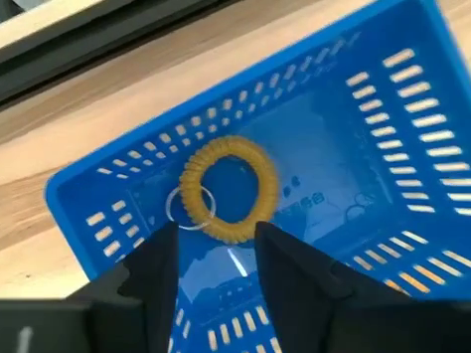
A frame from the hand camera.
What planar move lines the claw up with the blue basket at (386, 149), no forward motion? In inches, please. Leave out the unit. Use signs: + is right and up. +3.4, +0.7
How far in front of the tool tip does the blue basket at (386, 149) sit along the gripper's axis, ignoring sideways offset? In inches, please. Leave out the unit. 2.2
